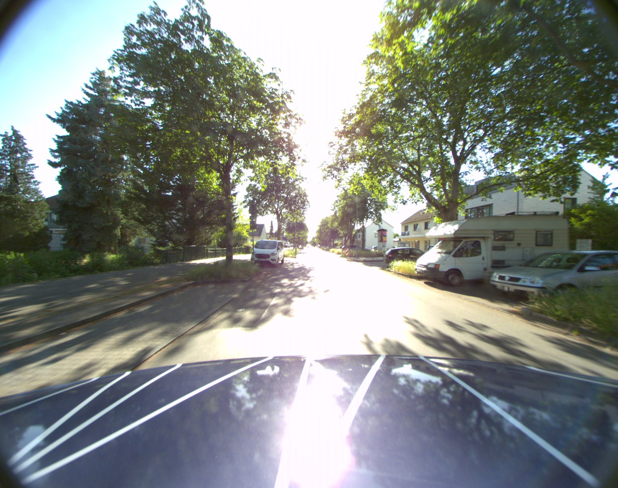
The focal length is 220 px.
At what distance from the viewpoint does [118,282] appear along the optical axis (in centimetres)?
819

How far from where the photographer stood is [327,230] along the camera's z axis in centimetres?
7188

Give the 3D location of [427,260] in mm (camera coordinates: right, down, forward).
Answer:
(5059, 583, 9339)

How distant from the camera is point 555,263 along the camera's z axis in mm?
6915

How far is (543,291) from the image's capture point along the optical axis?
18.0 feet

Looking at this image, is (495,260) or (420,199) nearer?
(495,260)

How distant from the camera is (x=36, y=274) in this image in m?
8.11

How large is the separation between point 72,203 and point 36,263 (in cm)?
1151

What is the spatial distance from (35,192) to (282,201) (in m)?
22.6

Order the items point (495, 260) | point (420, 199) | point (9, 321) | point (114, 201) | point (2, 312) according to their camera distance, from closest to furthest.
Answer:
point (9, 321), point (2, 312), point (495, 260), point (420, 199), point (114, 201)

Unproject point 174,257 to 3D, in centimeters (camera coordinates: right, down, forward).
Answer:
(-934, 74, 1491)

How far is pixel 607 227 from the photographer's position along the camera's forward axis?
16.0 m

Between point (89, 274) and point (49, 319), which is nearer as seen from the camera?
point (49, 319)

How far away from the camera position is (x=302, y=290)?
8.10m

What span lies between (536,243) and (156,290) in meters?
13.7

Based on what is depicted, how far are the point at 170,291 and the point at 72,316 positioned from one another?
8.19ft

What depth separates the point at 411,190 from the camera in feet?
45.0

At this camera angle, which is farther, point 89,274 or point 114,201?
point 114,201

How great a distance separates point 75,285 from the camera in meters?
7.44

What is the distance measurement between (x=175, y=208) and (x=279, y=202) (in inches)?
530

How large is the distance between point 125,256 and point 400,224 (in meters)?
45.2

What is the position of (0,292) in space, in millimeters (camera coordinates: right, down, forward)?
(-9108, 1356, 6377)

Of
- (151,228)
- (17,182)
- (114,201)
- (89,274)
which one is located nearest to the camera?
(89,274)
